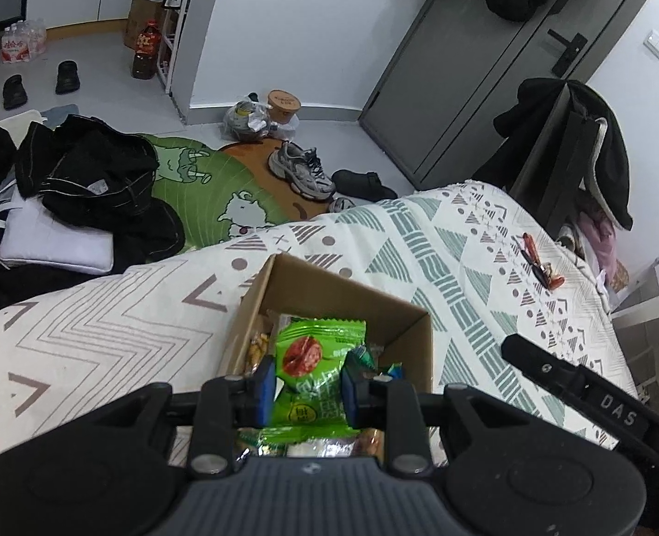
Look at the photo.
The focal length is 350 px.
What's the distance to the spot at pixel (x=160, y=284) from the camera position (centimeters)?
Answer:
Approximately 30.9cm
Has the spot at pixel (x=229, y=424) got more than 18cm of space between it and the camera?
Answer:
No
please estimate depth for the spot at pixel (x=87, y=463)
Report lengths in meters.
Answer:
Approximately 0.047m
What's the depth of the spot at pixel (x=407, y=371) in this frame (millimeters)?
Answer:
Approximately 299mm
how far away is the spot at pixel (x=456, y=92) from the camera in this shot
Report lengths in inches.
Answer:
Approximately 50.2in
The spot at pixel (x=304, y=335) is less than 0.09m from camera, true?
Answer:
No
